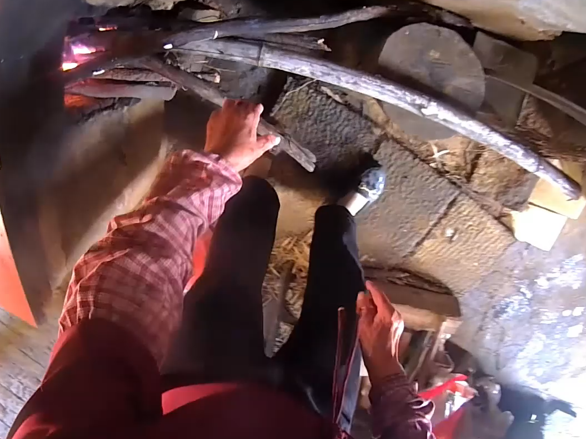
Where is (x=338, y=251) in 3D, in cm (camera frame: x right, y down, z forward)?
(10.1, 6.8, 76.0)

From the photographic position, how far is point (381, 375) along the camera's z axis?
0.430m

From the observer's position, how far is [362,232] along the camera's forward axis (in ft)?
3.527

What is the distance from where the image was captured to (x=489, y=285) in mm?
1077

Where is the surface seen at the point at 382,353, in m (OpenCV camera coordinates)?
(0.132, 0.183, 0.451)

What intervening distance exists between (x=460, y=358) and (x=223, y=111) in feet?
4.314

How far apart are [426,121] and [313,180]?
45.9cm

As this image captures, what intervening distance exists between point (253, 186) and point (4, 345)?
1.186m

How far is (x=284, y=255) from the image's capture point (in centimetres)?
113.8

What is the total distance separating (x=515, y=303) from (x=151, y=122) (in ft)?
4.539

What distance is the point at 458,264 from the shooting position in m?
1.056

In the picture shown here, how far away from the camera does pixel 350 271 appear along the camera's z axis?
2.343 feet

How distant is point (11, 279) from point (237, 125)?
46.3cm

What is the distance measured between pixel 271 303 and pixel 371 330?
701mm

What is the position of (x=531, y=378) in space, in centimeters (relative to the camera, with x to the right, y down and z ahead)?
(116.3, 66.2, 119.3)

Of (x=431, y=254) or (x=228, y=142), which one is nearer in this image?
(x=228, y=142)

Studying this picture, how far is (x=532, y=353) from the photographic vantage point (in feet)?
3.786

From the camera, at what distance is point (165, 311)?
0.879ft

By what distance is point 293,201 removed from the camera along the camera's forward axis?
107.5 centimetres
